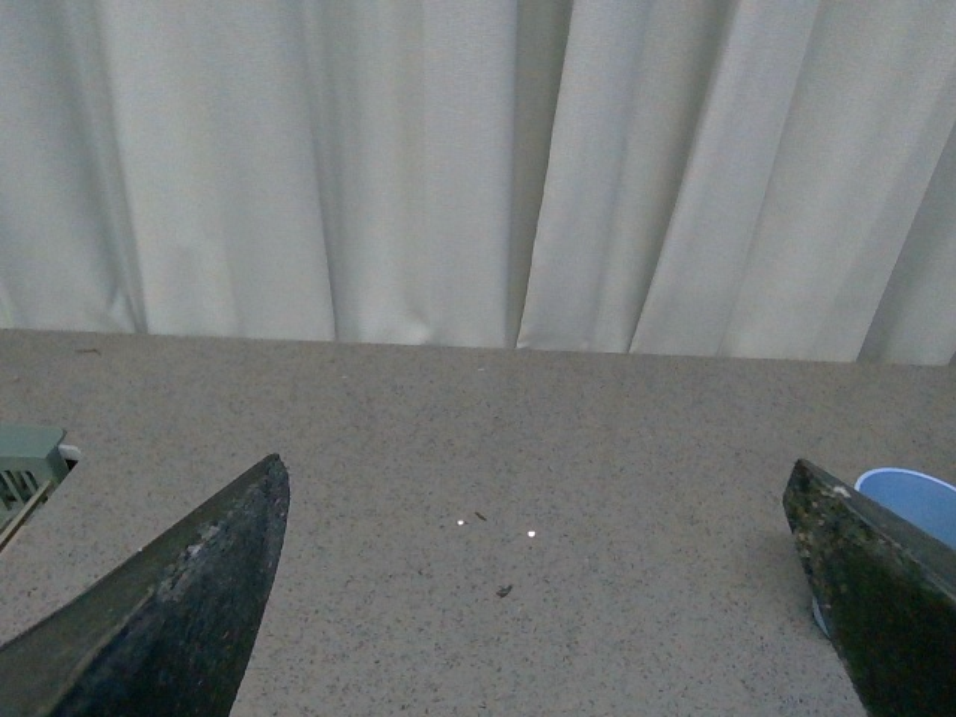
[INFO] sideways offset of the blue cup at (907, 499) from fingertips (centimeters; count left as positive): -26.1
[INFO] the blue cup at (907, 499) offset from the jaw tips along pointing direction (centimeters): 20.2
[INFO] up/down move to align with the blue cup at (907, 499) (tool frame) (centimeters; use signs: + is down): +19.1
